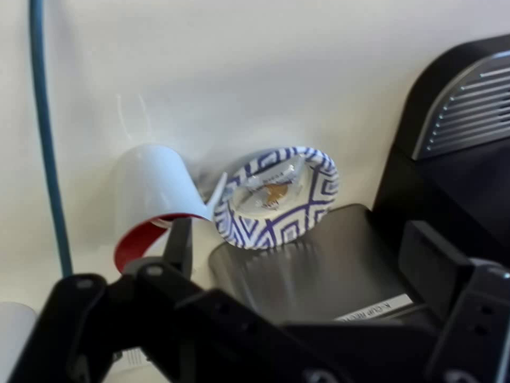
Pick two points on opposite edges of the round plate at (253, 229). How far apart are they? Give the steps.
Actual span ~ 14.8 cm
Edges: (221, 236), (330, 159)
Span in the image = sqrt((330 - 221)**2 + (236 - 159)**2) = 133 px
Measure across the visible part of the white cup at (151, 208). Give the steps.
Actual span ~ 8.7 cm
Edges: (115, 208), (213, 208)
Span in the image = 213 - 115 = 98 px
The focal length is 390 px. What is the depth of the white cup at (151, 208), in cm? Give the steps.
Distance from the camera = focal length * actual span / span in the image = 390 * 8.7 / 98 = 34.6 cm
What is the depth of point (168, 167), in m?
0.357
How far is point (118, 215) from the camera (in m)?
0.331
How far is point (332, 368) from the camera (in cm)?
7.1
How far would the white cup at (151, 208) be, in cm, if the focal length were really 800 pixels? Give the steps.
Distance from the camera = focal length * actual span / span in the image = 800 * 8.7 / 98 = 71.0 cm
